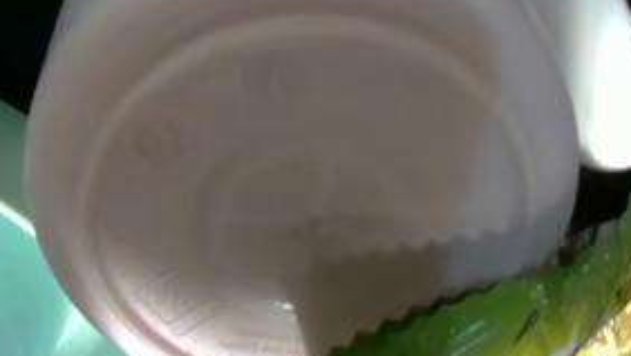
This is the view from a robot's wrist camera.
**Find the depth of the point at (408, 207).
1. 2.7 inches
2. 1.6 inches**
1

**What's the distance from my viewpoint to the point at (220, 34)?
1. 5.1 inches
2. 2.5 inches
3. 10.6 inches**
2

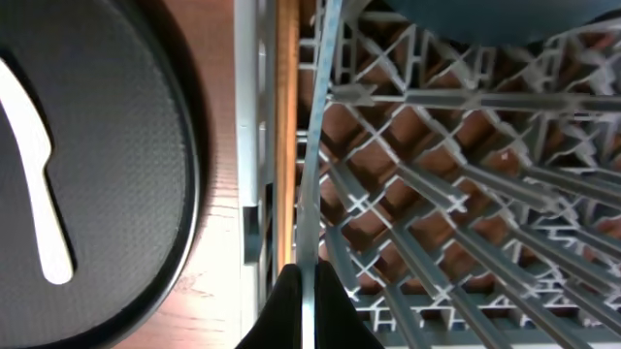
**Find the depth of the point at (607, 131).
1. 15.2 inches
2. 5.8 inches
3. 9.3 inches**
3

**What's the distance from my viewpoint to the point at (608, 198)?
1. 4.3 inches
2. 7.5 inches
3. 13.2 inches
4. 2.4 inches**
2

